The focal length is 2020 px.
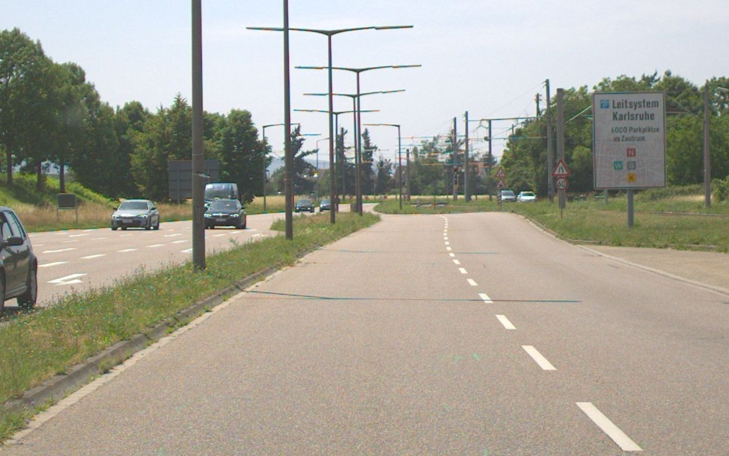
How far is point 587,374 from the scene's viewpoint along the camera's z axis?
58.4 feet

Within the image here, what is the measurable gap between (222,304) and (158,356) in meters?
8.14

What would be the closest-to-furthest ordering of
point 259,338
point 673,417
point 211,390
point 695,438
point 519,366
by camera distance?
point 695,438 → point 673,417 → point 211,390 → point 519,366 → point 259,338

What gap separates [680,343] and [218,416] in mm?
9027

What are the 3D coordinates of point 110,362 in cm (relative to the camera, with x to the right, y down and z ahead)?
(-227, 119, 1803)

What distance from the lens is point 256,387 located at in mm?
16438

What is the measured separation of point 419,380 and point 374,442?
14.6 ft

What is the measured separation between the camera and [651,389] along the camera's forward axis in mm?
16607

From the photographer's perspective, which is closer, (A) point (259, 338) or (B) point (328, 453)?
(B) point (328, 453)

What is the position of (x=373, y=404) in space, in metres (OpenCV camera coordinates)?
(0.06, 1.32, 15.16)

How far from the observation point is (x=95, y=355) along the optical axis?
17839 millimetres

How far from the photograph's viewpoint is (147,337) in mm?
20791

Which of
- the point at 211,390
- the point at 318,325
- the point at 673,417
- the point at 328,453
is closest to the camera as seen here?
the point at 328,453

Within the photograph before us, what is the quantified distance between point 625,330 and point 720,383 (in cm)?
729

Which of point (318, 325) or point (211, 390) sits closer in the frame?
point (211, 390)

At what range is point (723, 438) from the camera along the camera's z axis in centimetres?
1313

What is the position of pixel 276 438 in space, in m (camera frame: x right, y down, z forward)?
(-0.57, 1.35, 13.06)

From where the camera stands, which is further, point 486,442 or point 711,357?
point 711,357

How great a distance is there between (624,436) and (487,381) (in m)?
4.11

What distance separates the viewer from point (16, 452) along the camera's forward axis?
40.0 ft

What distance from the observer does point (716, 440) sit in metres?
13.0

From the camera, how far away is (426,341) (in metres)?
21.9

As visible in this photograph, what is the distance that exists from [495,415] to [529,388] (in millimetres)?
2180
